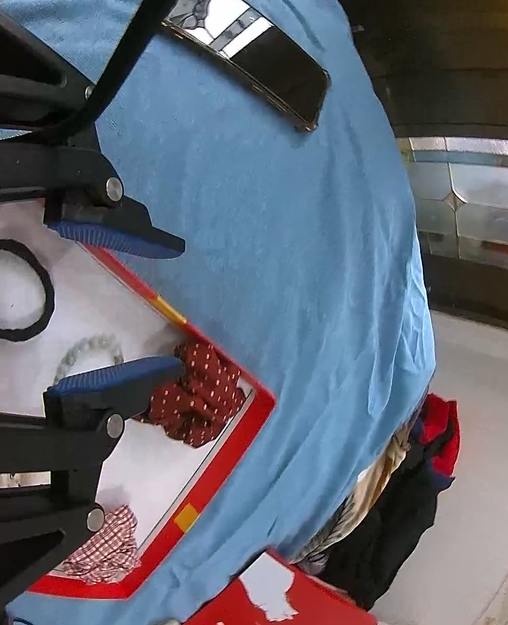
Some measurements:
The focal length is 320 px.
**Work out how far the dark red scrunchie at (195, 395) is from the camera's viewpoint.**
~17.9 cm

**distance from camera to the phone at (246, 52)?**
~17.6 cm

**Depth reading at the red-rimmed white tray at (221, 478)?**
~24.6 cm

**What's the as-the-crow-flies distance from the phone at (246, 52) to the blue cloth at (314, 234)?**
~16.7 cm

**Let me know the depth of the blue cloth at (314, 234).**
~27.6 cm

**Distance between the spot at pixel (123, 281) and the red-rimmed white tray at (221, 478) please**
~18.1 cm

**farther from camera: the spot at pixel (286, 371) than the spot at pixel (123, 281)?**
Yes

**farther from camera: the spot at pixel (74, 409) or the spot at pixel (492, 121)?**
The spot at pixel (492, 121)

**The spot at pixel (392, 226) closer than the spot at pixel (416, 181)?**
Yes

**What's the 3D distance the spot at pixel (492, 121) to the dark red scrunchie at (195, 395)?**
~72.0 cm

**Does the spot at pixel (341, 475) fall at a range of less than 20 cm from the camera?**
No

